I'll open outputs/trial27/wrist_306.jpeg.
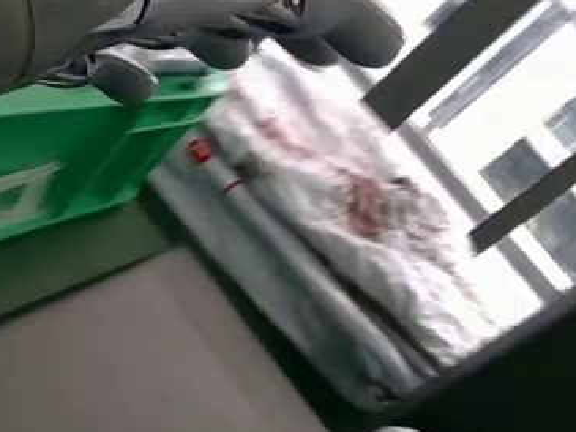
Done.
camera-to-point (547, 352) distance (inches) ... 12
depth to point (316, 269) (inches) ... 20
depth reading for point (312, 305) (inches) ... 20
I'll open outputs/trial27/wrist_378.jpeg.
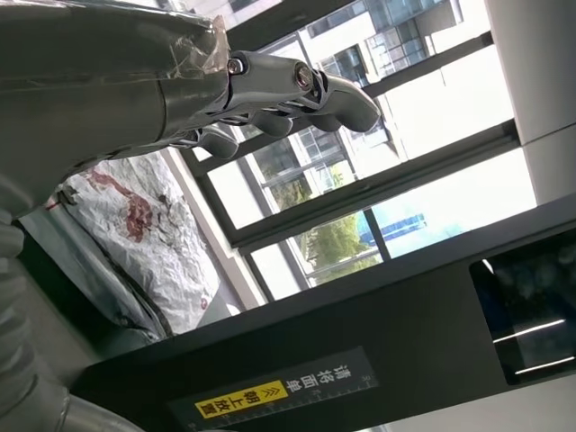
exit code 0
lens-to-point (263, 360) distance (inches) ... 15
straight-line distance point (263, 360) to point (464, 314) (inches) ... 7
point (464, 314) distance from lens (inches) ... 14
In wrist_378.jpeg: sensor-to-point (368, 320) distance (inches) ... 14
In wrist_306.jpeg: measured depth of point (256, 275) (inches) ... 20
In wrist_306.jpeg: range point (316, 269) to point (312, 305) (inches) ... 1
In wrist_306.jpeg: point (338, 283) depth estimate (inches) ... 20
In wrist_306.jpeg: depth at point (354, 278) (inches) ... 20
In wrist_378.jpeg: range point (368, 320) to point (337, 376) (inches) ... 3
